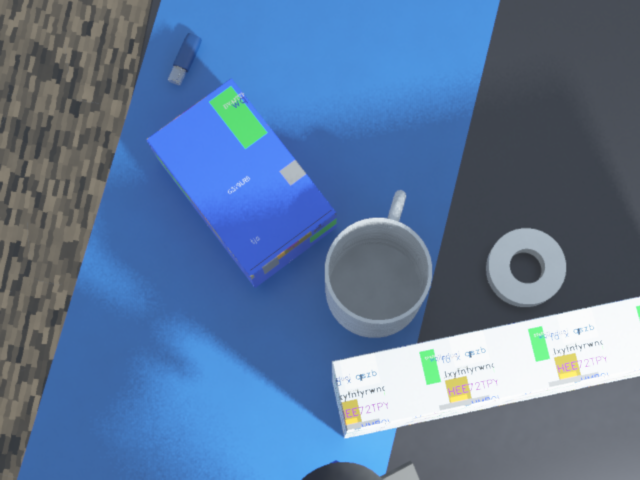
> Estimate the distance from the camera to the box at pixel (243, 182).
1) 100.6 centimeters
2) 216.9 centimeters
1
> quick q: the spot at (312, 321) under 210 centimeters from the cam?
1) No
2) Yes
2
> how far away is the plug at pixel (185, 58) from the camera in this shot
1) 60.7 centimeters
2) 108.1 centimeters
2
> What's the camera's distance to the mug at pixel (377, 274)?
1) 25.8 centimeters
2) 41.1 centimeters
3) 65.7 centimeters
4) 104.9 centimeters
4
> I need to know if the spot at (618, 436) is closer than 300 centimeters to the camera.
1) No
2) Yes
2
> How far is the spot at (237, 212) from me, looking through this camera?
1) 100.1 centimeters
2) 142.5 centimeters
1
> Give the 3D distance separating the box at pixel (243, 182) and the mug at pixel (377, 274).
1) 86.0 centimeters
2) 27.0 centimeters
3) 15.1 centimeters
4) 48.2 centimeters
3
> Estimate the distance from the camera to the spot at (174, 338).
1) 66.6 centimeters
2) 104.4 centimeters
2
